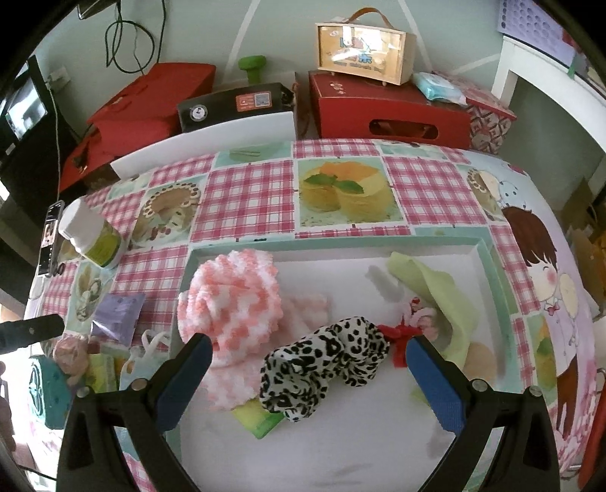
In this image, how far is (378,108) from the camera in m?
0.333

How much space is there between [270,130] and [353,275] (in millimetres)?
281

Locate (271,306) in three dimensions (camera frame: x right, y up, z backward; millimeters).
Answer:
(-23, -26, -151)

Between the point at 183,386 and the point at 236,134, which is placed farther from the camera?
the point at 236,134

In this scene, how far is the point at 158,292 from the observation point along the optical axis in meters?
0.214

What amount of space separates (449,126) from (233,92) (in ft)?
1.342

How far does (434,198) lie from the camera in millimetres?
250

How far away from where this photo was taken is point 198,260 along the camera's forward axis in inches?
8.06

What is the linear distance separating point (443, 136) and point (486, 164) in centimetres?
11.7

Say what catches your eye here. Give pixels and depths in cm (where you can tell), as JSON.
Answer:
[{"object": "red bow", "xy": [398, 333], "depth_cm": 15.9}, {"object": "light green cloth", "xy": [436, 291], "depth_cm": 15.4}, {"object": "white tray", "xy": [378, 441], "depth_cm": 13.6}, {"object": "wooden case", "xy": [360, 49]}, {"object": "leopard-print scrunchie", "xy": [322, 363], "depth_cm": 12.3}]

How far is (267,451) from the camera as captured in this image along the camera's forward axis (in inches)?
5.45

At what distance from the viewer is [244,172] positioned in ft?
0.938

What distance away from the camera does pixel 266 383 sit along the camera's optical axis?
11.5 cm

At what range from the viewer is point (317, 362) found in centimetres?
12.2

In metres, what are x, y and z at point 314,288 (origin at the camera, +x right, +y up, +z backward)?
(0.006, -0.019, -0.203)

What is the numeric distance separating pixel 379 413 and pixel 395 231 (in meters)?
0.174

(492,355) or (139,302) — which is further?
(139,302)

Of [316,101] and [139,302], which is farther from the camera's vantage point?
[316,101]
